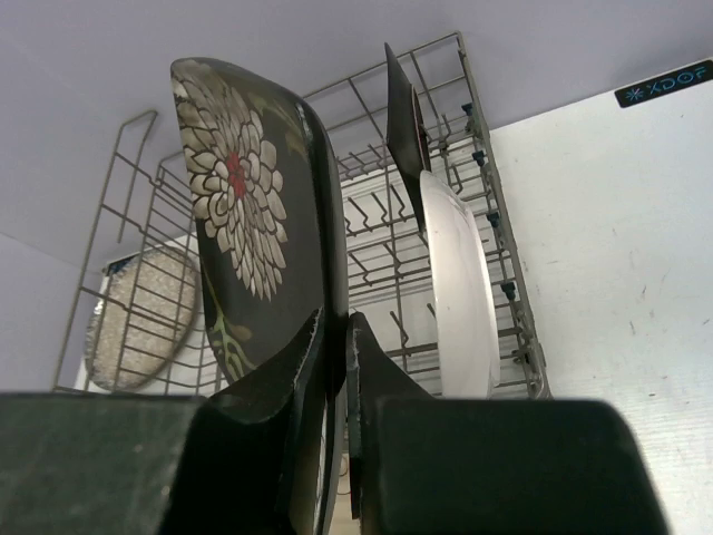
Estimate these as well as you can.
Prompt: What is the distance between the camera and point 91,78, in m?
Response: Roughly 0.558 m

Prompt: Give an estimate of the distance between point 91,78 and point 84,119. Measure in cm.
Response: Roughly 7.7 cm

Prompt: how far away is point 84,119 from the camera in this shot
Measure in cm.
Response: Roughly 61.1 cm

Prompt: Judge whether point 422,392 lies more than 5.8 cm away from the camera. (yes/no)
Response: Yes

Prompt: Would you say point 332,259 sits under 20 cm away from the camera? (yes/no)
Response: Yes

